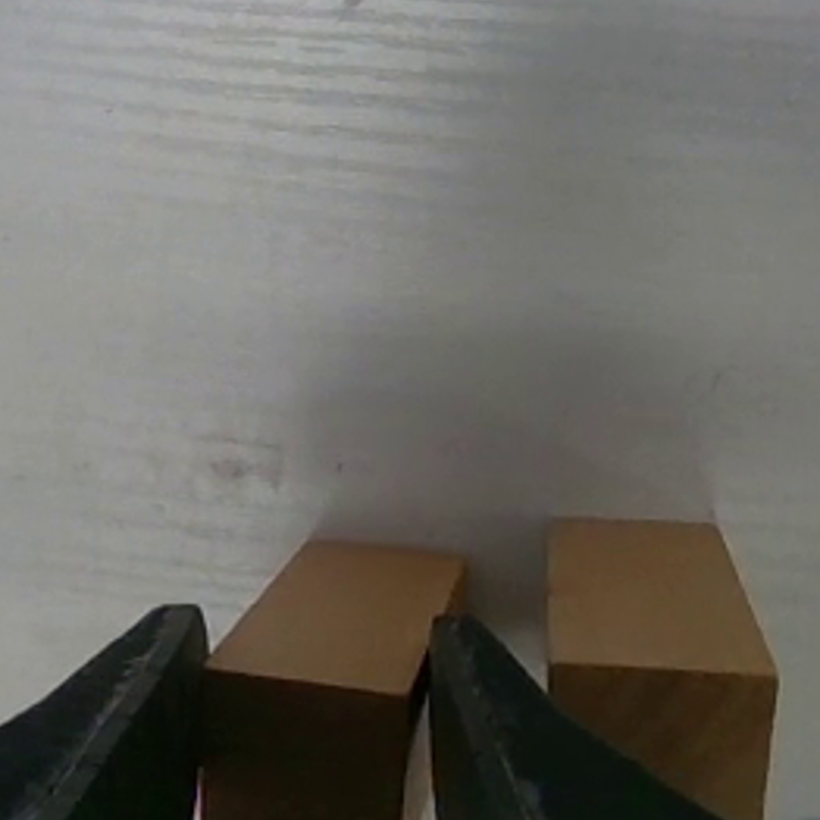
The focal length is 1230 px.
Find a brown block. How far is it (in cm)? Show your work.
Location: (317, 777)
Edge pixels: (204, 682), (413, 720)
Apparent span = √((413 - 204)² + (720 - 682)²) = 212 px
Physical span ≈ 2.4 cm
Distance from the camera = focal length · physical span / apparent span = 1230 · 2.4 / 212 = 13.9 cm
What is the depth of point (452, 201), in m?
0.168
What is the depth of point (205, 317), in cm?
17.8
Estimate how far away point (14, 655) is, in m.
0.199
